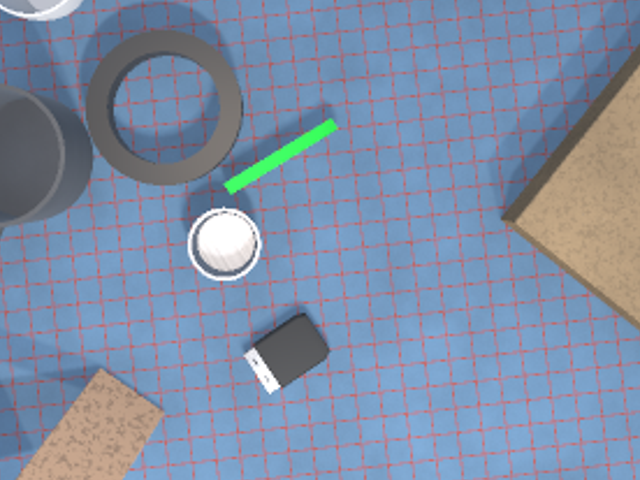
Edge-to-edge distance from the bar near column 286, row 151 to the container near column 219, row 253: 1.0 cm
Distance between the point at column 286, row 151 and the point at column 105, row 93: 12.8 cm
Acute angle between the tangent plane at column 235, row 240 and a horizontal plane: 0 deg
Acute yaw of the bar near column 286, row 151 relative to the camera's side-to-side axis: 31 deg
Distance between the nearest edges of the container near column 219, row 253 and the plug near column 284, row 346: 4.5 cm
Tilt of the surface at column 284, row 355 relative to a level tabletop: 0 deg
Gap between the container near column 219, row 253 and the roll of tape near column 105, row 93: 2.4 cm
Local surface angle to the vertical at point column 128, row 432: 36 deg
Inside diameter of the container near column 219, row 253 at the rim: 4.4 cm
